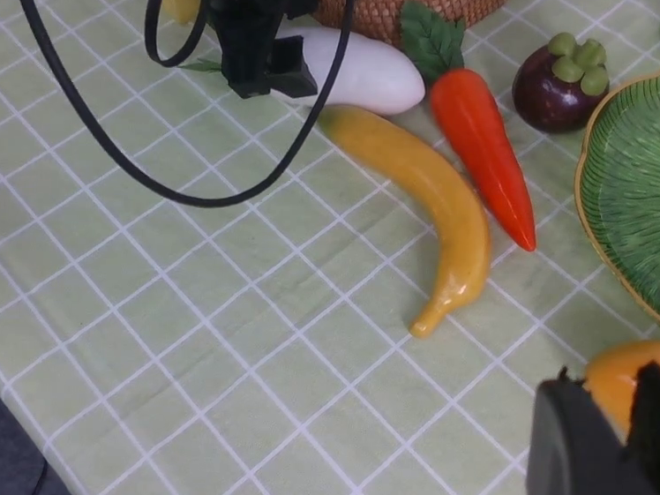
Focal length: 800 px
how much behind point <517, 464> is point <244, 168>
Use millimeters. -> 114mm
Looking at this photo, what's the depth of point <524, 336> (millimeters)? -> 510mm
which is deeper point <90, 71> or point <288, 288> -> point <90, 71>
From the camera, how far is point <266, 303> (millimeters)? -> 523mm
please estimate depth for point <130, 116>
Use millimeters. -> 610mm
